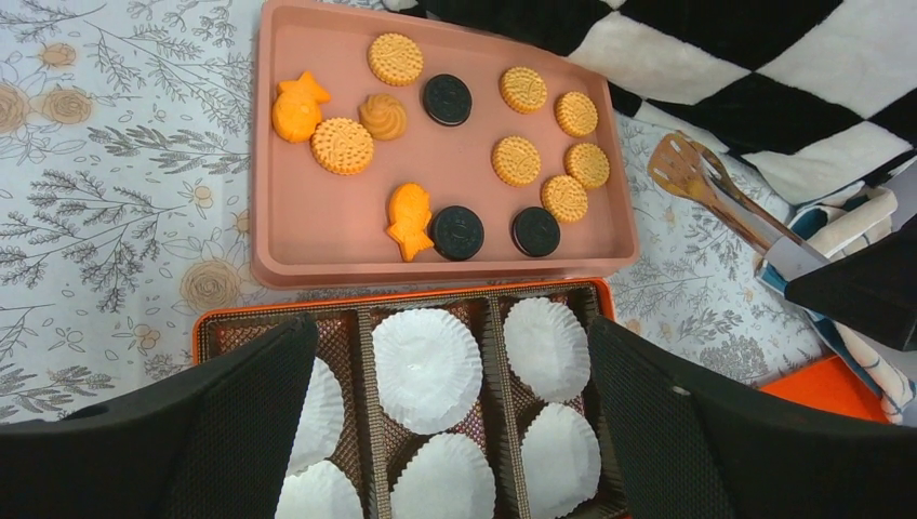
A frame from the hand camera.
Query: Printed on a clear overhead transparency and flipped over, which side of the orange cookie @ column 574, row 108 would the liner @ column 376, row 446 show up on, right or left?
Result: right
Query: Sorting objects by depth in ascending order, with depth measured from the camera, which comes first, the orange cookie or the liner?
Result: the liner
Query: Suppose the liner stays put and the orange cookie is blown toward it. Would the orange cookie drift to the right in the photo?
Result: no
